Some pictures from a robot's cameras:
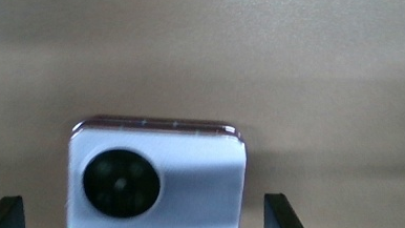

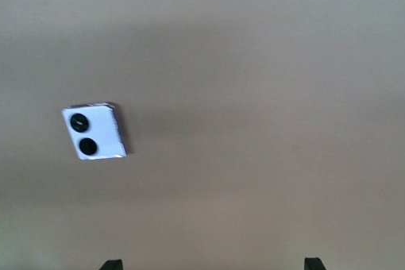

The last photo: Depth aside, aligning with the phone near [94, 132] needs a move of nineteen centimetres to the left and six centimetres up.
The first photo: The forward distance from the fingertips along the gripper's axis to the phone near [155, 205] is one centimetre.
